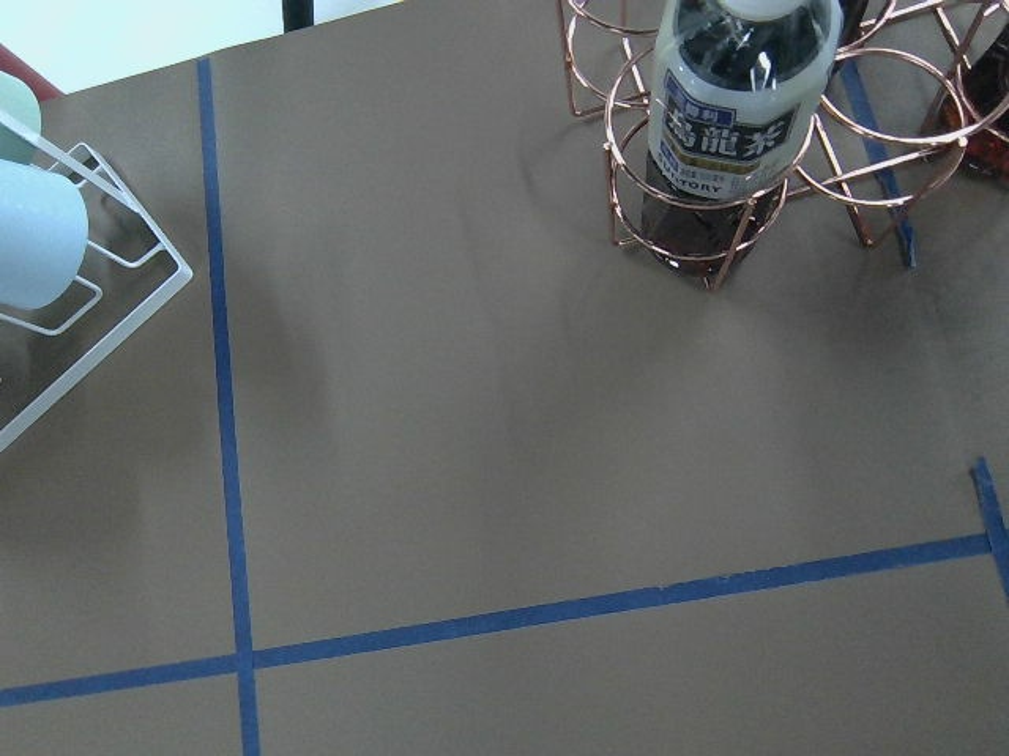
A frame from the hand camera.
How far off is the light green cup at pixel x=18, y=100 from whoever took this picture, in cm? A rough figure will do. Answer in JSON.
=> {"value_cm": 38}
